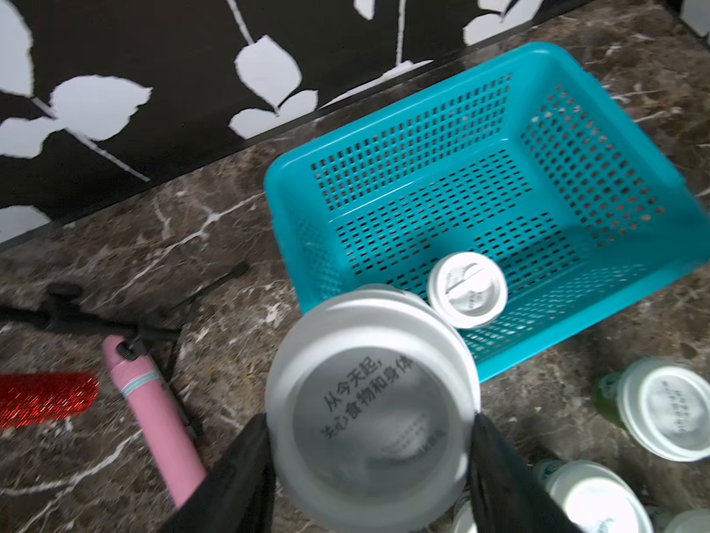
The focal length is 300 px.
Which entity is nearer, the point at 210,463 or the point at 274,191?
the point at 274,191

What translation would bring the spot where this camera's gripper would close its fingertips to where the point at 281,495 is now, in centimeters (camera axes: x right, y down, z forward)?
(-8.2, 17.6, 22.8)

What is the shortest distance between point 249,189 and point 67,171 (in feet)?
0.80

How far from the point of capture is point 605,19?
17.03 inches

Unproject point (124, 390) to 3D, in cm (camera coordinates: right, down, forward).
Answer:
(-24.6, 12.4, 33.9)

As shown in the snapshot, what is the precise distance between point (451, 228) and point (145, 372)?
383mm

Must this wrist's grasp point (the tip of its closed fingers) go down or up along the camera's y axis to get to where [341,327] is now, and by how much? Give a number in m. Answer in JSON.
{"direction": "up", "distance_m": 0.032}

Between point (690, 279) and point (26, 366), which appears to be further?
point (26, 366)

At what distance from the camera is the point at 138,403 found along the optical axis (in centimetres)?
33.5

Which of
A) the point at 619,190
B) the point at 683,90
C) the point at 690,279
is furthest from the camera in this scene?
the point at 683,90

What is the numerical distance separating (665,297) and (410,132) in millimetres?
342

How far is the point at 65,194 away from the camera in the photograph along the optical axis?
0.46m

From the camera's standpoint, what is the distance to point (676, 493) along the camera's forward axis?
10.68 inches

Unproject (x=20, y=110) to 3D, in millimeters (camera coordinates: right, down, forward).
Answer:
(-371, -163, 352)

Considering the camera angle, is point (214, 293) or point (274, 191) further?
point (214, 293)

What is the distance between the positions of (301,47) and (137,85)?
0.673 feet

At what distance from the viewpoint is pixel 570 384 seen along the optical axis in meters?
0.31

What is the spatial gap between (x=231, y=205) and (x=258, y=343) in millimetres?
187

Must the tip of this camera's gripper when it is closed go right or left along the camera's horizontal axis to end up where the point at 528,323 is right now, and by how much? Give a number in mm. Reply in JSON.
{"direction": "right", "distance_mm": 153}

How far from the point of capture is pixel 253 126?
0.47 metres

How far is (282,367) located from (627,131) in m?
0.37

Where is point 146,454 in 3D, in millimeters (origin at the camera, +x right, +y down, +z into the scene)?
(-233, 197, 356)

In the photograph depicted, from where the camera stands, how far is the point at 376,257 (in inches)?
15.05

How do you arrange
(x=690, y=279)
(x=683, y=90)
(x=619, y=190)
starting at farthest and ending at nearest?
(x=683, y=90)
(x=690, y=279)
(x=619, y=190)

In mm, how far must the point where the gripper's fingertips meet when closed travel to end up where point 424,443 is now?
16

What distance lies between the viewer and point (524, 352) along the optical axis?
23.2 cm

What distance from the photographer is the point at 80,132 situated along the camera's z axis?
0.39 m
